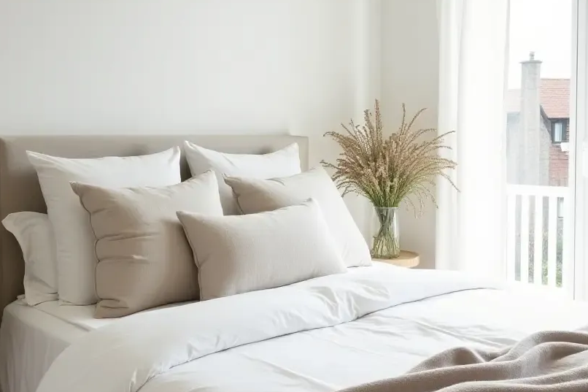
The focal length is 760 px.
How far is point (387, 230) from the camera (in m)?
3.830
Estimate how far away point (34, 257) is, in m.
2.752
